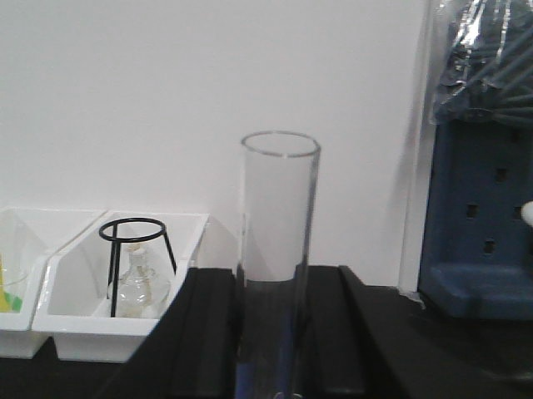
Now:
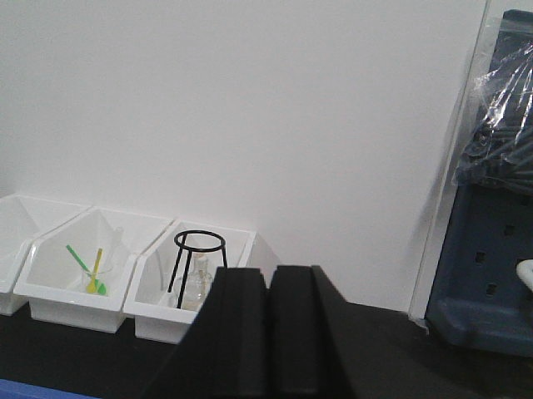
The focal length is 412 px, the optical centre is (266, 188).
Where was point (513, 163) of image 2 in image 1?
[499, 87]
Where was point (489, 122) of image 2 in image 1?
[463, 41]
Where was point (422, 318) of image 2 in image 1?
[415, 291]
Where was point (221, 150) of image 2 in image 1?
[154, 121]
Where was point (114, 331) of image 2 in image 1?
[30, 356]
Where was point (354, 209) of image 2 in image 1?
[320, 174]
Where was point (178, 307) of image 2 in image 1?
[113, 315]
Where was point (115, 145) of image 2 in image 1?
[22, 130]
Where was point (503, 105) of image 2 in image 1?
[477, 20]
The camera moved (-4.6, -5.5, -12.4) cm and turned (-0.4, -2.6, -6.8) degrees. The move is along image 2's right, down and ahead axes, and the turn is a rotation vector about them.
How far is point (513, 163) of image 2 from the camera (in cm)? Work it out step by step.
In image 1: (499, 87)
Lens distortion: small
Without the rotation = (499, 87) rotated by (0.4, 2.6, 6.8) degrees = (536, 111)
Parallax in y = 111 - 163 = -52 px
Pixels from centre = 111 - 188 = -77 px
Depth = (focal length · move down - pixels from centre · move ahead) / parallax = (412 · (-5.5) - (-77) · (-12.4)) / (-52) = (-2266 - 954.8) / (-52) = -3220.8 / (-52) = 61.9 cm
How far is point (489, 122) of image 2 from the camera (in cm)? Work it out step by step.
In image 1: (463, 41)
Lens distortion: small
Without the rotation = (463, 41) rotated by (0.4, 2.6, 6.8) degrees = (504, 60)
Parallax in y = 60 - 122 = -62 px
Pixels from centre = 60 - 188 = -128 px
Depth = (focal length · move down - pixels from centre · move ahead) / parallax = (412 · (-5.5) - (-128) · (-12.4)) / (-62) = (-2266 - 1587.2) / (-62) = -3853.2 / (-62) = 62.1 cm
